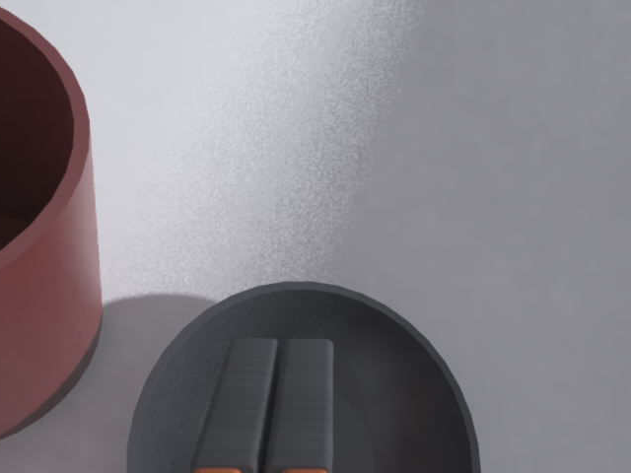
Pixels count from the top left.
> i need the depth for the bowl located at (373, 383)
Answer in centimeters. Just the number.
21.0
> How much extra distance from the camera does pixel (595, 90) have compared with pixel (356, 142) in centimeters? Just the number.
7.3
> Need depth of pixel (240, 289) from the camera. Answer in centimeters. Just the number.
22.6
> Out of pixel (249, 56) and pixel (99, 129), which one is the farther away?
pixel (249, 56)
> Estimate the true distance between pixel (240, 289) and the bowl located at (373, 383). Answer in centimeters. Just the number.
6.1
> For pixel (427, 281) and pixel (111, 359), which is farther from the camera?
pixel (427, 281)
